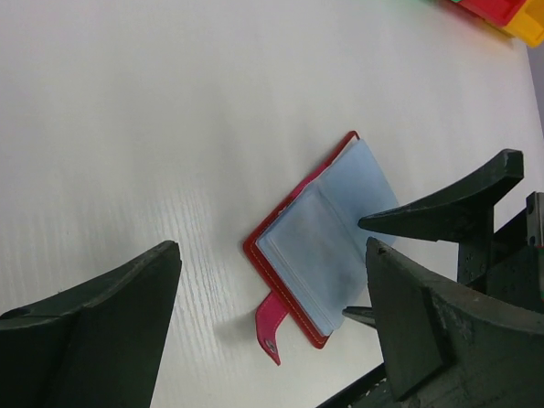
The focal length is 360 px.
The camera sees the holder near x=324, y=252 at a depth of 10.7 in.
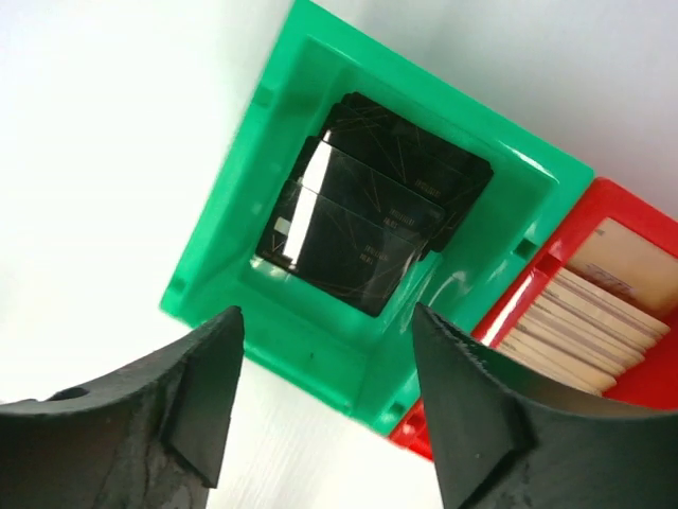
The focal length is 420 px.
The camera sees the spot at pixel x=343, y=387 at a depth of 9.2 in.
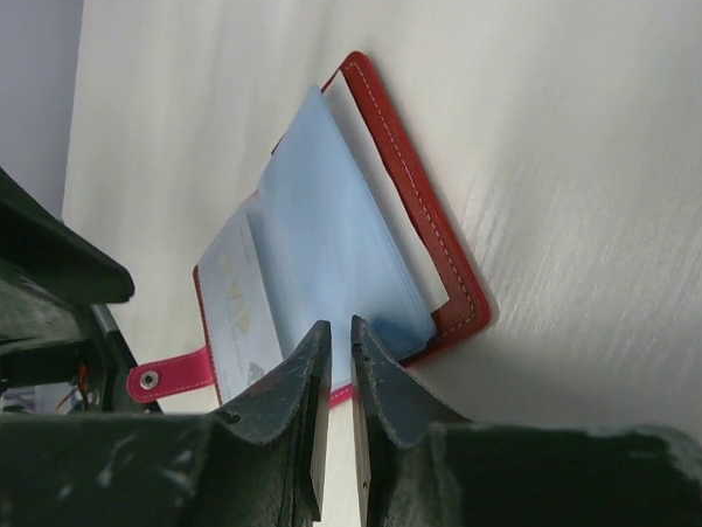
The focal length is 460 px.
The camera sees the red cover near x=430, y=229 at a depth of 5.4 in.
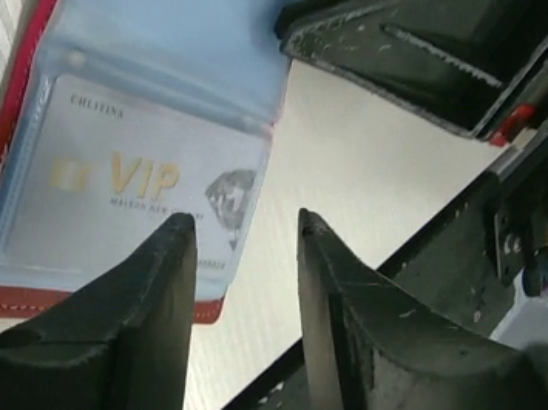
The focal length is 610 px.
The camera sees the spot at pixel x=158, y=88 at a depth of 7.3 in.
